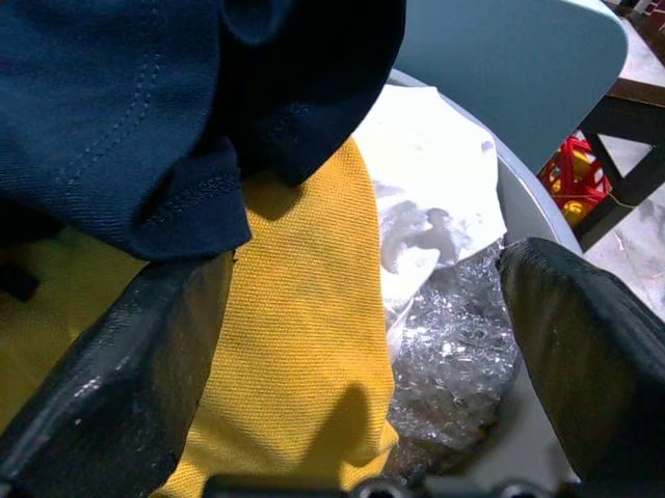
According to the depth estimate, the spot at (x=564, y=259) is 8.3 centimetres from the camera.
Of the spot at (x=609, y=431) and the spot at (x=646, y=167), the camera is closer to the spot at (x=609, y=431).
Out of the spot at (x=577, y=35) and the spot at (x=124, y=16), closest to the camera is the spot at (x=124, y=16).
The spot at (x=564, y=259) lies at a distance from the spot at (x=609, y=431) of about 3.2 centimetres.
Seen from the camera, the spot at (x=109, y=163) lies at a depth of 7.4 centimetres.
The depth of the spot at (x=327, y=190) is 12.6 centimetres.
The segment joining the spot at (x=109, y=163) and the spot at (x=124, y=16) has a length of 2.7 centimetres.
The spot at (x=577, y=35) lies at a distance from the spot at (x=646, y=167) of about 58.0 centimetres.
